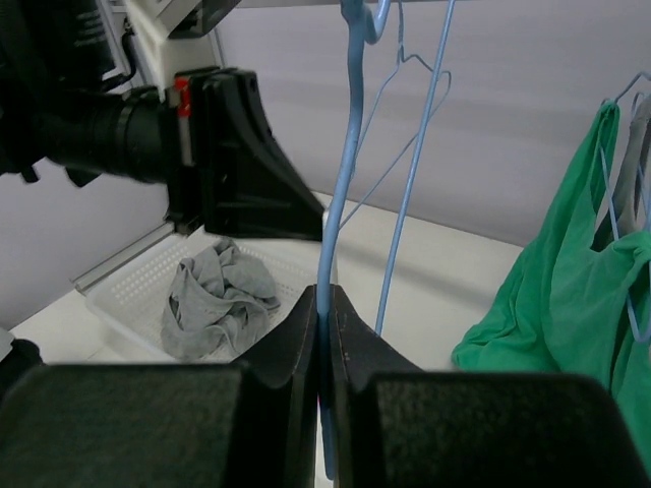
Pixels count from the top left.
Question: Taking the grey garment at <222, 299> as the reference, is the green cloth at <556, 317> farther or closer from the camera's point of view?
Answer: Closer.

Question: The green cloth at <556, 317> is fixed in place; which horizontal direction should the white perforated plastic basket at <127, 300> be shifted to reach it?
Answer: Right.

Question: Taking the green cloth at <556, 317> as reference, does the grey garment at <222, 299> lie to the right or left of it in the picture?
Answer: Left.

Question: Given a 10cm finger opening, is the grey garment at <222, 299> too wide? Answer yes or no.
Answer: Yes.

